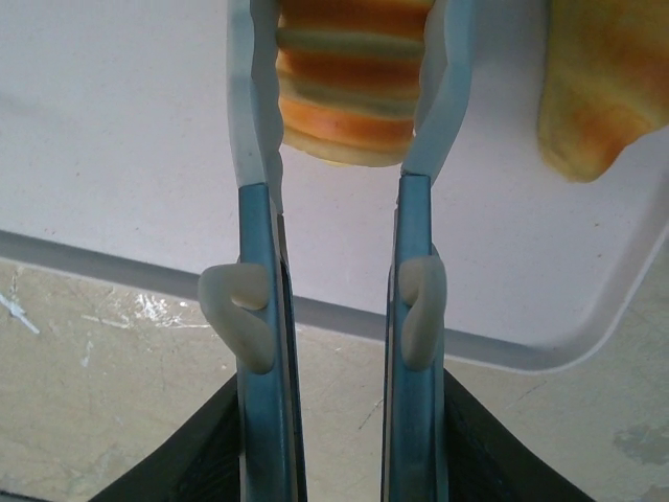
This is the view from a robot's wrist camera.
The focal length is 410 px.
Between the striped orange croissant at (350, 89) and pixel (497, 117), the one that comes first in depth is the striped orange croissant at (350, 89).
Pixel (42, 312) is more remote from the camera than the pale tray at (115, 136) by 3.9cm.
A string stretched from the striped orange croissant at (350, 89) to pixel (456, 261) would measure 10.2cm.
